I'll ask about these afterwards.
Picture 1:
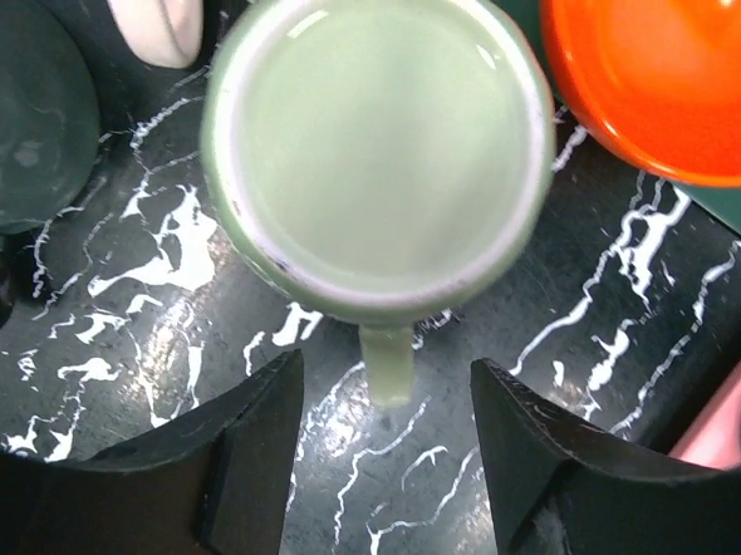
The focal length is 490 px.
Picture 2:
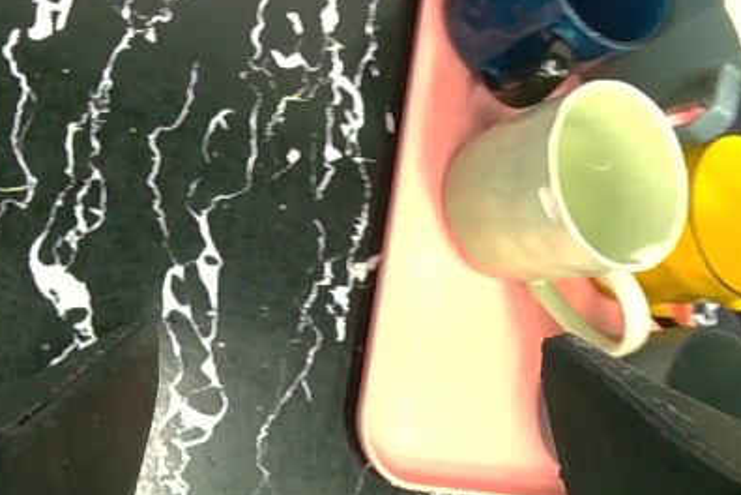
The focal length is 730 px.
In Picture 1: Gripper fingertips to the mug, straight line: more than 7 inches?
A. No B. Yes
A.

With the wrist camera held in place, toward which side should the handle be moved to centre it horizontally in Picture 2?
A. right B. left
B.

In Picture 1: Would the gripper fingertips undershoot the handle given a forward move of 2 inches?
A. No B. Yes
A.

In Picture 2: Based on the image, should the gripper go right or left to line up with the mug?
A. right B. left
A.

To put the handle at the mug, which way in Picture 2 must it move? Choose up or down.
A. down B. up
B.

